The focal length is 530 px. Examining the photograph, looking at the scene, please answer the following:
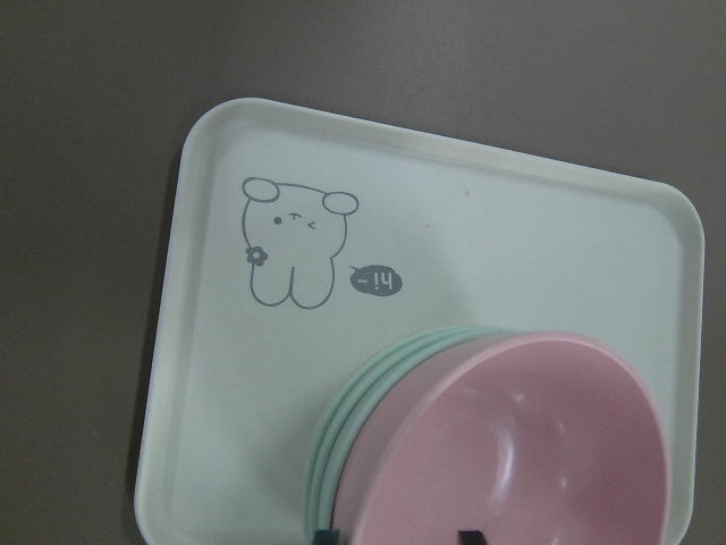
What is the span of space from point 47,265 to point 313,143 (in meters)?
0.138

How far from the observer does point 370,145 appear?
0.280 metres

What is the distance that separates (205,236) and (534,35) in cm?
22.5

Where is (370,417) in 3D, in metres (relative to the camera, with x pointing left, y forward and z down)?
(-0.003, 0.202, 0.054)

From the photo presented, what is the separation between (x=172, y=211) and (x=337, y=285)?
8.8 cm

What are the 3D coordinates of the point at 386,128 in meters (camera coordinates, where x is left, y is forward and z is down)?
(-0.012, 0.278, -0.077)

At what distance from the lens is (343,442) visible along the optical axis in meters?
0.204

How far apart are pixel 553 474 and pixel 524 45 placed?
23.9 cm

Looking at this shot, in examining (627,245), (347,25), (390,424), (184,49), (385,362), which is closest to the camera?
(390,424)

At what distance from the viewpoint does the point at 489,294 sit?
0.295 m

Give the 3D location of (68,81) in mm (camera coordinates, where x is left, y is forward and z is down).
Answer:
(137, 245, -90)

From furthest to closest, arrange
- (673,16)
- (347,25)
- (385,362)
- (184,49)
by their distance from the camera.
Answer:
(673,16), (347,25), (184,49), (385,362)

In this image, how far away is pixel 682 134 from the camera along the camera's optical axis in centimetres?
33.9

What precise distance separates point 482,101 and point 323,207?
113 millimetres

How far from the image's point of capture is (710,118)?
348 millimetres

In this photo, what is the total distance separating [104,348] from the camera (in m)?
0.241

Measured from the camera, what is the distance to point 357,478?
7.33 inches

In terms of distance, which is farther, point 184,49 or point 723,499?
point 723,499

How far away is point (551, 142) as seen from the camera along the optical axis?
1.024 feet

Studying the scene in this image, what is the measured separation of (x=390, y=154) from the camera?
28.3 cm

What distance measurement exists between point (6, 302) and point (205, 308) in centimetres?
8.5

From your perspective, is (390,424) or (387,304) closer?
(390,424)
